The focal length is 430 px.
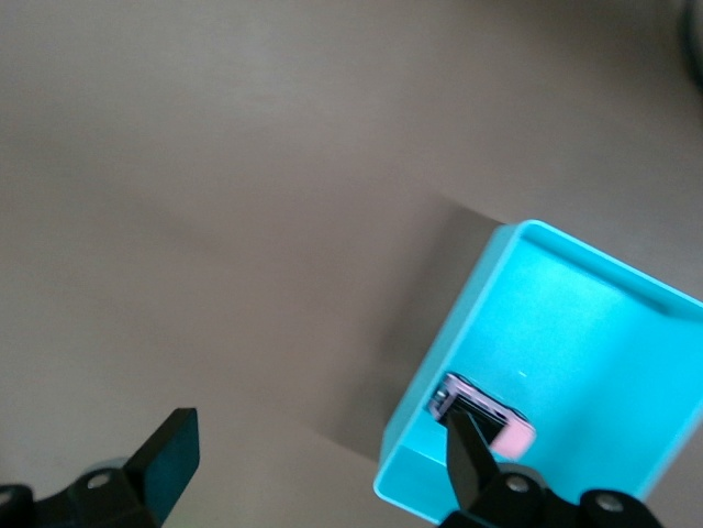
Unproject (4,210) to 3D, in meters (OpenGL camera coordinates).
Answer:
(-0.432, 0.068, -0.521)

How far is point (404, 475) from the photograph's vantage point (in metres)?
0.48

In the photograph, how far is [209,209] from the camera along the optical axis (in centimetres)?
50.3

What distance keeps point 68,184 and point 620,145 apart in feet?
2.10

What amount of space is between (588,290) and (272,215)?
376 mm

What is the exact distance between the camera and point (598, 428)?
0.50 metres

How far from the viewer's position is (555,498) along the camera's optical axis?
10.7 cm

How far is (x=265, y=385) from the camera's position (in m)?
0.54

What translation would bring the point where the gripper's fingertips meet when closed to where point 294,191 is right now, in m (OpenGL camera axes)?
(-0.058, 0.145, -0.330)

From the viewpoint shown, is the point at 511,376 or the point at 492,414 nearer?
the point at 492,414

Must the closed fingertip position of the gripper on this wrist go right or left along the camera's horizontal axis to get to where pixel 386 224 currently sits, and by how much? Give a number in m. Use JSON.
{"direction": "right", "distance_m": 0.048}

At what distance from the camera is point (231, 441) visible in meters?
0.55

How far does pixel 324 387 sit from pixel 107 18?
0.50 metres

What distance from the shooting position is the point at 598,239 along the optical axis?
479mm

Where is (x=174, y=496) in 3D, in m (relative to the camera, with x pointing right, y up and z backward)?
(-0.056, -0.072, -0.131)

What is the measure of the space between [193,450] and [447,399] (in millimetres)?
375

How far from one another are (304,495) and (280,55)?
54.3cm

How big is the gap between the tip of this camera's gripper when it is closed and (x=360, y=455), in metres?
0.42

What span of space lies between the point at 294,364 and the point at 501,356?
0.25 metres

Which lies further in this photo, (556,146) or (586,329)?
(586,329)

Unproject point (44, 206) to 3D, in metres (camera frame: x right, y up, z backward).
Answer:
(-0.380, 0.073, -0.516)

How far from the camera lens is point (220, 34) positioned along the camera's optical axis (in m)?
0.47

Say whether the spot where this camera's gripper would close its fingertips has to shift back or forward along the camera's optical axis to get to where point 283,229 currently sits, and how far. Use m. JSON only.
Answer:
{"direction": "forward", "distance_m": 0.337}

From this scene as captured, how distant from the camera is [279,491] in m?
0.56
